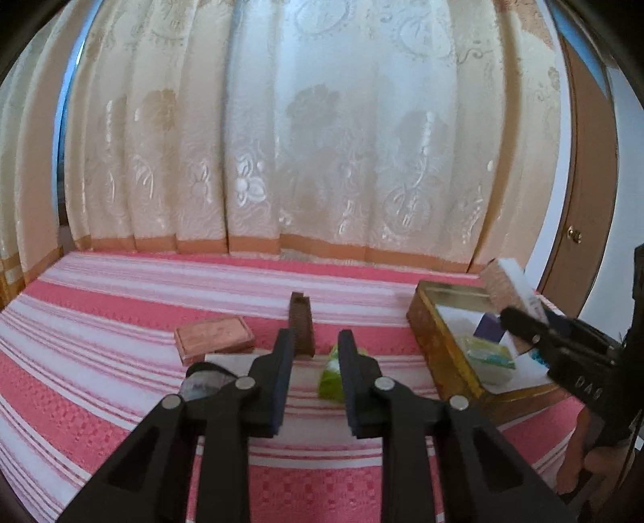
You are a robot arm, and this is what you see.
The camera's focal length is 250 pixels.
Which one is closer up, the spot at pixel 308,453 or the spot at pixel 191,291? the spot at pixel 308,453
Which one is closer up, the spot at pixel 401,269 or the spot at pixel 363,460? the spot at pixel 363,460
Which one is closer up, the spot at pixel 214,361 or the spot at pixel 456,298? the spot at pixel 214,361
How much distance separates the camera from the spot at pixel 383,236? 440 mm
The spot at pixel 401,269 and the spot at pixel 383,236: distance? 79 mm
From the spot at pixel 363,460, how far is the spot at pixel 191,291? 282 mm
